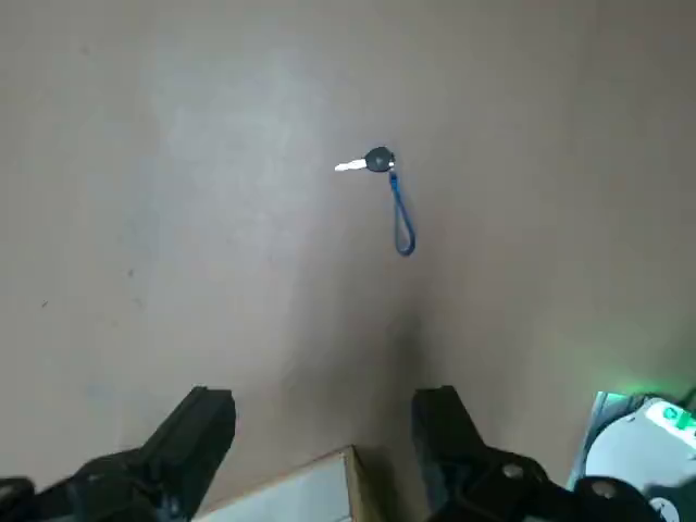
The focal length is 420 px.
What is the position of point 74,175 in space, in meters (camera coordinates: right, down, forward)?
(-0.300, -0.098, 0.452)

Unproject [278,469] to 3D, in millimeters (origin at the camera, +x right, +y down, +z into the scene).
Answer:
(-92, 259, 532)

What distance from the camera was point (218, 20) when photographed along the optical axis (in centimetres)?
44.0

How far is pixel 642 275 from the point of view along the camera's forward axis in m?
0.54

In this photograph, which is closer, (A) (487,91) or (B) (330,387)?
(A) (487,91)

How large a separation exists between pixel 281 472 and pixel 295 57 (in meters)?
0.50

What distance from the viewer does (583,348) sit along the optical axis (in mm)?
544

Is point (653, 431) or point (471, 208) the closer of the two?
point (471, 208)

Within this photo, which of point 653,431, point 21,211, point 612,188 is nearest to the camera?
point 21,211

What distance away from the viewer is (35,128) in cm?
44.1

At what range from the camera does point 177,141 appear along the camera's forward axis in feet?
1.50

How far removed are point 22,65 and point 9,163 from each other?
0.333 feet

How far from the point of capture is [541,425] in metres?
0.56

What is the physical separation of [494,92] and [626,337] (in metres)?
0.36

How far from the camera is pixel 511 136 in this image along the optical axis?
49.0 centimetres

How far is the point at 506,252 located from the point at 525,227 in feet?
0.12

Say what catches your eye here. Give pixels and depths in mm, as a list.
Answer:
- key (377,160): 480 mm

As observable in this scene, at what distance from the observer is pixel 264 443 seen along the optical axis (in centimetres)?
52.4
